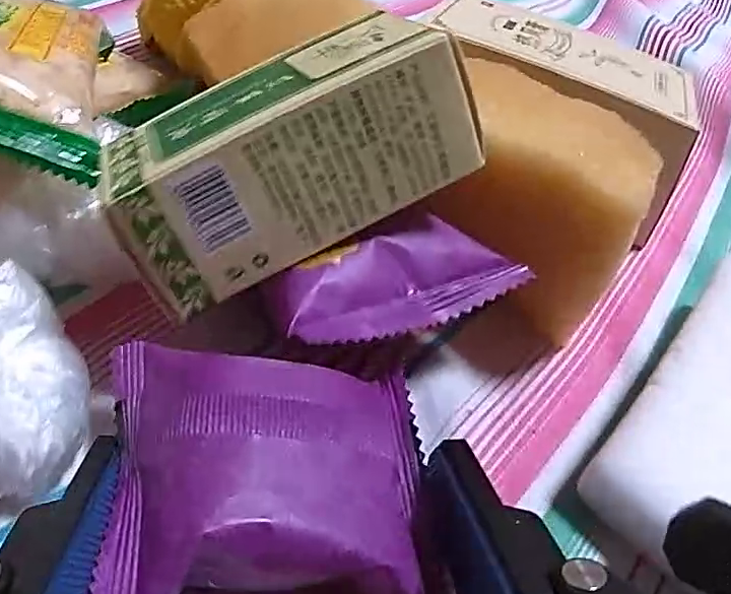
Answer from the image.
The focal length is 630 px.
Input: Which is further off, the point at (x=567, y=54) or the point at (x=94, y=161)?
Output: It would be the point at (x=567, y=54).
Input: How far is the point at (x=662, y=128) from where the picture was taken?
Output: About 18 cm.
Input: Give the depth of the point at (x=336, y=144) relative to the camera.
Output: 11 cm or so.
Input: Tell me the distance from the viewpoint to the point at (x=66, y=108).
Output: The camera is 13 cm from the point at (x=66, y=108).
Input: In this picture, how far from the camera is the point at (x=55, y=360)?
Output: 11 cm or so.
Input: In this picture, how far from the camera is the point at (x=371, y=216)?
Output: About 12 cm.
